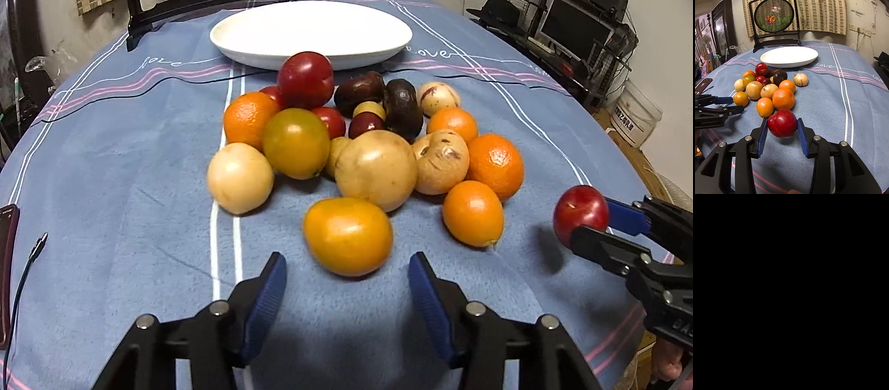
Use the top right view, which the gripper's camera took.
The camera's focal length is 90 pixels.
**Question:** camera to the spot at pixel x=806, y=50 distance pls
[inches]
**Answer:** Approx. 16.4 inches.

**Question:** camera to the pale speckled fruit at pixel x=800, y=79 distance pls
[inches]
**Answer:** Approx. 9.2 inches.

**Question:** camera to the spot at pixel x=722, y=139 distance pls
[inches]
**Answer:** Approx. 4.9 inches.

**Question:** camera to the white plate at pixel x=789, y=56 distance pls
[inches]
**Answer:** Approx. 16.2 inches.

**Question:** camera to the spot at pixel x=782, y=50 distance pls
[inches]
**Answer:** Approx. 18.0 inches.

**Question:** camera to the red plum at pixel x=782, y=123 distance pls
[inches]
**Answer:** Approx. 4.1 inches.

